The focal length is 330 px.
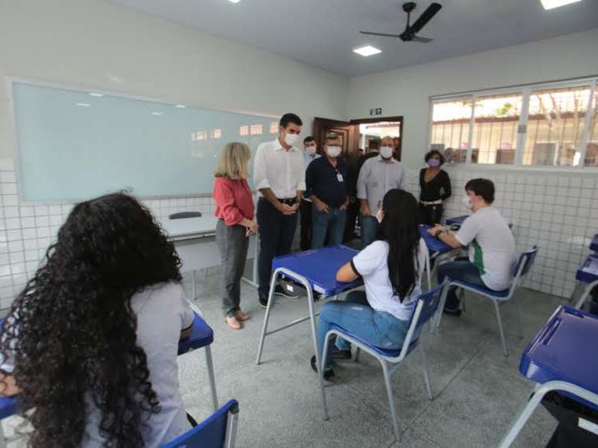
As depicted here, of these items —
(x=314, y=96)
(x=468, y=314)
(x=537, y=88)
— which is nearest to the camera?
(x=468, y=314)

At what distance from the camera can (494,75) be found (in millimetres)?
4100

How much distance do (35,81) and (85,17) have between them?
0.73 metres

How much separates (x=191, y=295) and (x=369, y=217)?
238cm

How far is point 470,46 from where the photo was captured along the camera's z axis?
398cm

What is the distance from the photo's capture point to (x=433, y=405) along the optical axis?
76.3 inches

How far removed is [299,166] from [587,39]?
10.6 ft

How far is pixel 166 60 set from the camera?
11.2 ft

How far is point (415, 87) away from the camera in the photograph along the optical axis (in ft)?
15.8

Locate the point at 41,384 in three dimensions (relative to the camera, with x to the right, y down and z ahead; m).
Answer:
(-0.56, 0.35, 0.70)

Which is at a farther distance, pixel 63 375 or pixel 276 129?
pixel 276 129

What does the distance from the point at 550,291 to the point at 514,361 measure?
193cm

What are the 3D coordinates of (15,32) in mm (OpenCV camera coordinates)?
(-2247, -1520, 2567)

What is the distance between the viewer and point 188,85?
11.9 feet

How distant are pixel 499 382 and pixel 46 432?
2.40 metres

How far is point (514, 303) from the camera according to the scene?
11.2 feet

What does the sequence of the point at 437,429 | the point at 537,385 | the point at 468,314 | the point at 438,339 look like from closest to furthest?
the point at 537,385 < the point at 437,429 < the point at 438,339 < the point at 468,314

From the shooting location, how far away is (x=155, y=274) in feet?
2.87

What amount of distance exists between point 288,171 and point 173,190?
1.47 meters

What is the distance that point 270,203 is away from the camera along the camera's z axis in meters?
2.90

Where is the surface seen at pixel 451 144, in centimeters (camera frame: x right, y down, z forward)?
(207, -109, 463)

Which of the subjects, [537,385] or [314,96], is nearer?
[537,385]

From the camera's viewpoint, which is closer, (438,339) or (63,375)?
(63,375)
